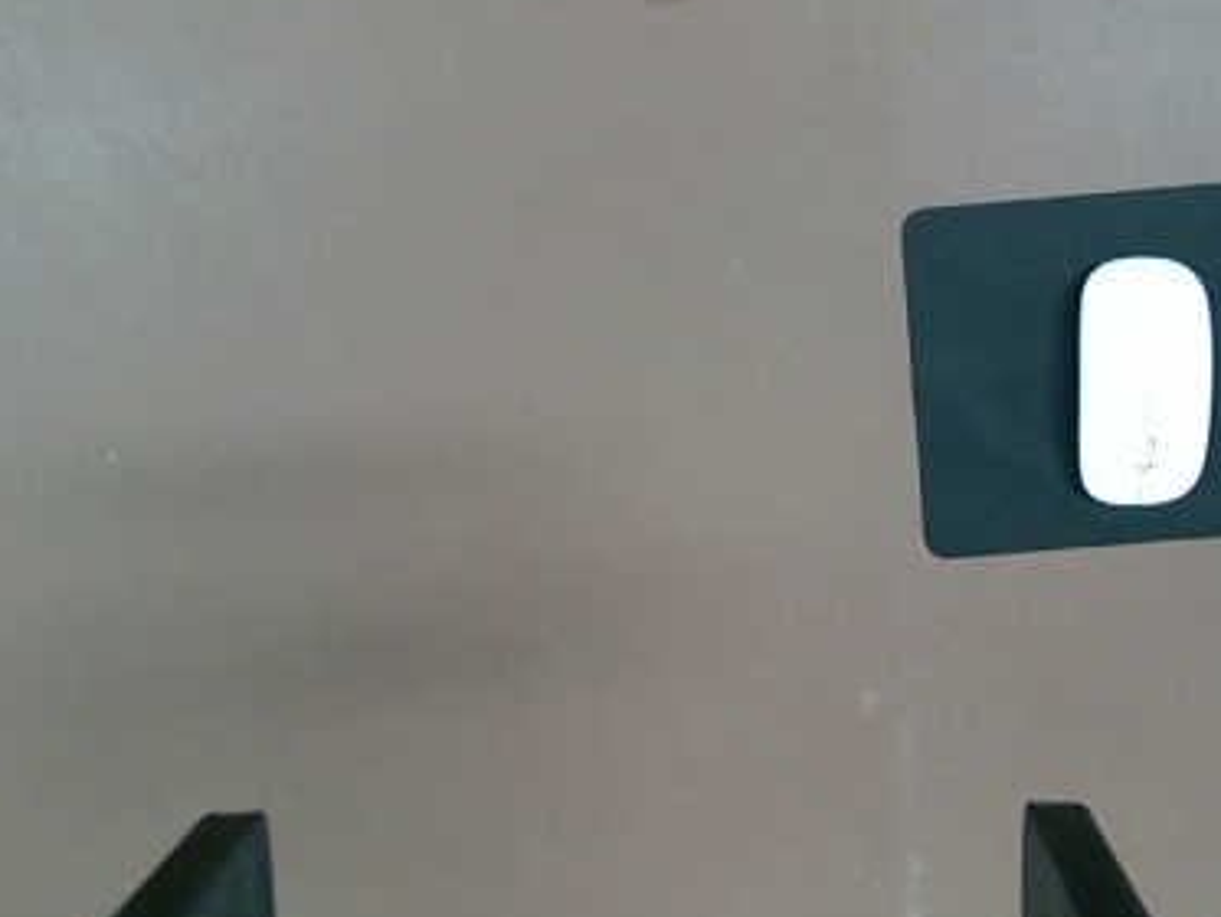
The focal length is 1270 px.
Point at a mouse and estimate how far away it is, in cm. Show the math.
Pixel: (1147, 381)
Edge pixels: (1145, 257), (1145, 505)
Size in the image = 505 − 257 = 248 px
True size ≈ 11.3 cm
Distance from the camera = focal length × true size ÷ size in the image = 1270 × 11.3 ÷ 248 = 57.9 cm
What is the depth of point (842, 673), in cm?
59.8
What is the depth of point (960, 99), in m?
0.563
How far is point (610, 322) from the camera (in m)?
0.580
